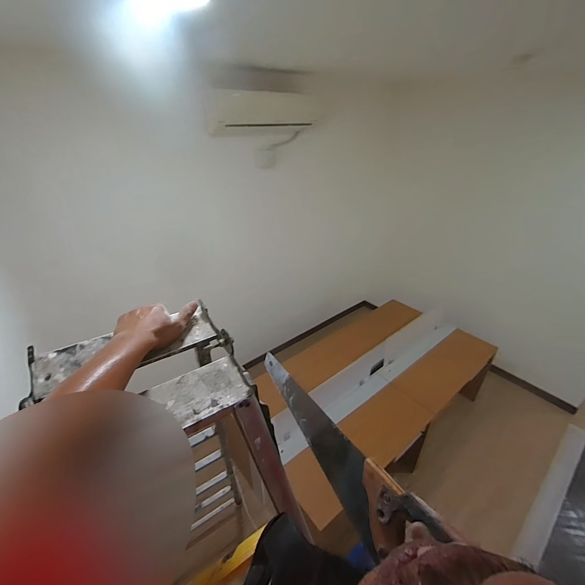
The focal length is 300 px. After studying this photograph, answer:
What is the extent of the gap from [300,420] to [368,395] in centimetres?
188.5

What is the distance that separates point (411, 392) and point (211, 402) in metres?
2.509

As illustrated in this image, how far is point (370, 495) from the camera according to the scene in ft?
1.428

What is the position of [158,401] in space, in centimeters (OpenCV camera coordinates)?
(-19.7, 16.1, 44.1)

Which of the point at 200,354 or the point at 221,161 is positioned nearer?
the point at 200,354

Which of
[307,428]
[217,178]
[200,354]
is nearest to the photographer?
[307,428]

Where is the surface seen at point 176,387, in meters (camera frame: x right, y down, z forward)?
(-0.182, 0.149, 0.472)

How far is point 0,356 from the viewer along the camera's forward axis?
2.631 ft

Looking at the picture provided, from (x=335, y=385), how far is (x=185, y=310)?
204.9 centimetres

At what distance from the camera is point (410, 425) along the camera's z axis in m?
2.127

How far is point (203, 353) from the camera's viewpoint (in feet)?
2.266

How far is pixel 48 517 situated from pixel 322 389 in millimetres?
2197

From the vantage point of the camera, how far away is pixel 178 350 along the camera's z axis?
528 mm

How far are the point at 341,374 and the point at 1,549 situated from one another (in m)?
2.306

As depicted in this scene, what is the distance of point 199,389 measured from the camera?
1.540ft

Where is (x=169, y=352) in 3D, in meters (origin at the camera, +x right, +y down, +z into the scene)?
(-0.214, 0.105, 0.522)

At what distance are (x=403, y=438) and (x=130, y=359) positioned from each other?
2154 millimetres

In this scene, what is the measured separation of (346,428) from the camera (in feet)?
7.341

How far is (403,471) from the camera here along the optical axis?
7.936 feet

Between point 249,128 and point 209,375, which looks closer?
point 209,375

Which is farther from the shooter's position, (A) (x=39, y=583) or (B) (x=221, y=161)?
(B) (x=221, y=161)

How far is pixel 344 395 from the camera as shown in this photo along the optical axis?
236.2cm

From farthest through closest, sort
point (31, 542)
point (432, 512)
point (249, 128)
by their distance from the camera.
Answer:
point (249, 128)
point (432, 512)
point (31, 542)
